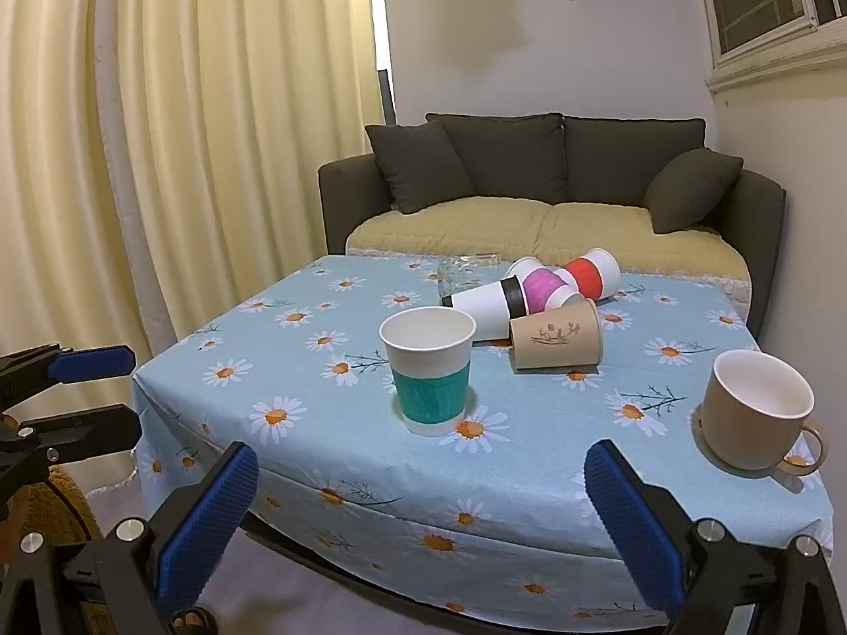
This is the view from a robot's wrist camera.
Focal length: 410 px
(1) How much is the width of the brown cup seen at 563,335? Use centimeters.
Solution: 5.8 centimeters or so.
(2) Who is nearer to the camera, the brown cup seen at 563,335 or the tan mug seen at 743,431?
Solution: The tan mug is closest.
